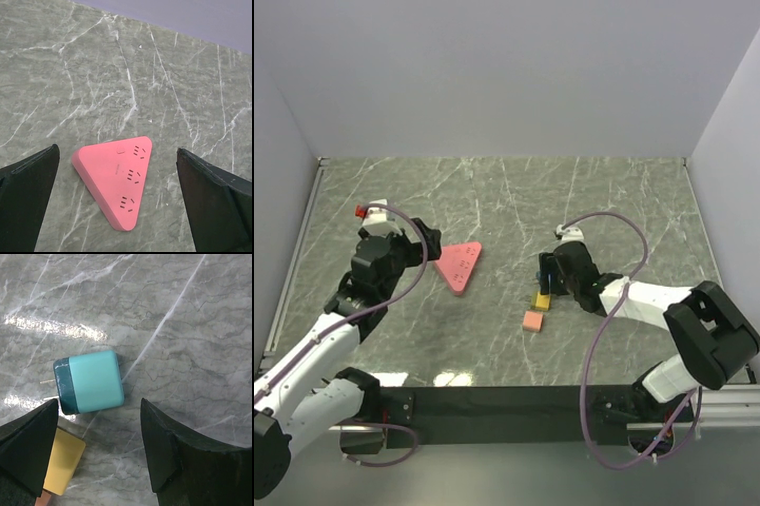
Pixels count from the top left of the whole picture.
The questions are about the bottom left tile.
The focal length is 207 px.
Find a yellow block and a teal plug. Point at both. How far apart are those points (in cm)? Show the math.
Yellow block: at (63, 459), depth: about 15.1 cm
Teal plug: at (91, 381), depth: about 14.2 cm
Gap in the image plane: about 6.1 cm
Depth gap = 15.1 - 14.2 = 0.9 cm
Total distance = sqrt(gap in the image plane^2 + depth gap^2) = sqrt(6.1^2 + 0.9^2) = 6.2 cm
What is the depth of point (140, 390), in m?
0.164
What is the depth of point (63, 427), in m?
0.176
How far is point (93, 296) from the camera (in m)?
0.165
